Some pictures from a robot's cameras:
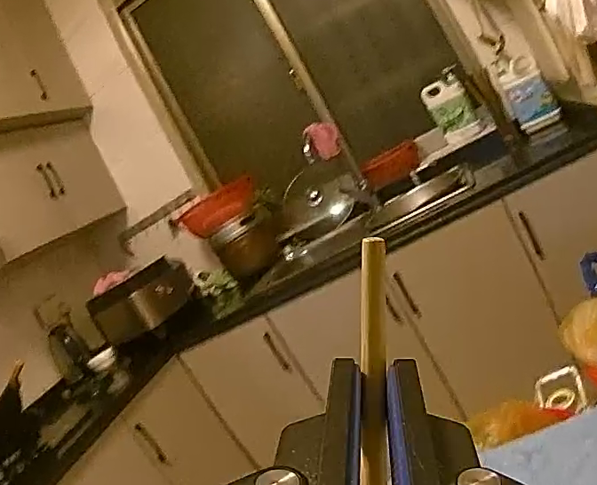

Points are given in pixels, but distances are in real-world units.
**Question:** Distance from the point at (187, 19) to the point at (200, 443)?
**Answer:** Approximately 1.57 m.

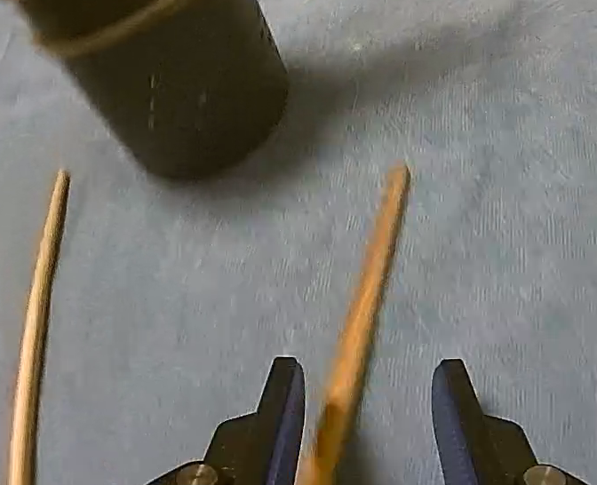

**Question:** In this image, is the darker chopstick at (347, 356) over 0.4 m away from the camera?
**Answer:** No.

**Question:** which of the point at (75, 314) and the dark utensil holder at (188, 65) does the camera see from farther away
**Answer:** The point at (75, 314) is further away.

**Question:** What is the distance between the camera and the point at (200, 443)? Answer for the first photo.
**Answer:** Maybe 1.59 m.

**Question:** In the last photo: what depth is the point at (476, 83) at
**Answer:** Approximately 0.19 m.

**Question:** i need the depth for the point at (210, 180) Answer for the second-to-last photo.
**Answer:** Depth: 2.18 m.

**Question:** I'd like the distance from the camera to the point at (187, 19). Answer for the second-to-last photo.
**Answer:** That's 2.04 m.

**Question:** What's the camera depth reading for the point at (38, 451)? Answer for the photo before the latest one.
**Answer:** Roughly 1.26 m from the viewpoint.

